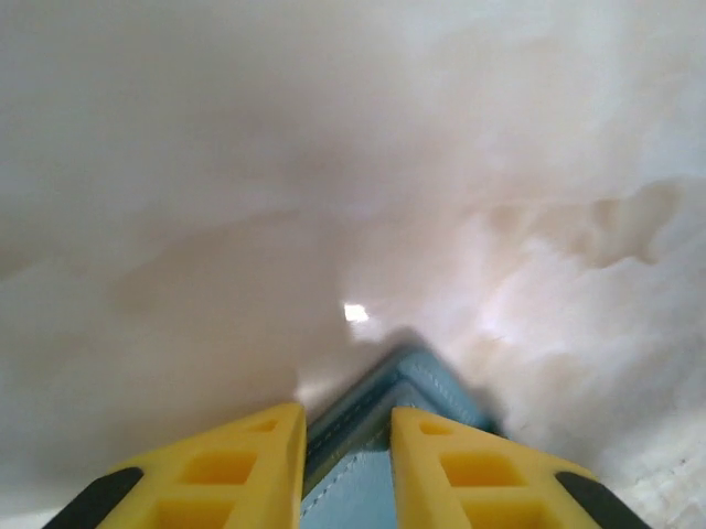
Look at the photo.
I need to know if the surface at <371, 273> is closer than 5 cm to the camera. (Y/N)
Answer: N
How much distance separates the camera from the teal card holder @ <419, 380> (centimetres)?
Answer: 10.6 cm from the camera.
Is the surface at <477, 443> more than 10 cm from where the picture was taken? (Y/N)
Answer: N
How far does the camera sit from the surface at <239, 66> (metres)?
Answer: 0.062 m or so.
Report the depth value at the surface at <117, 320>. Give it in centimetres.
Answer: Approximately 7.0 cm.
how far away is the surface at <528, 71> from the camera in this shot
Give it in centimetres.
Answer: About 8.5 cm.
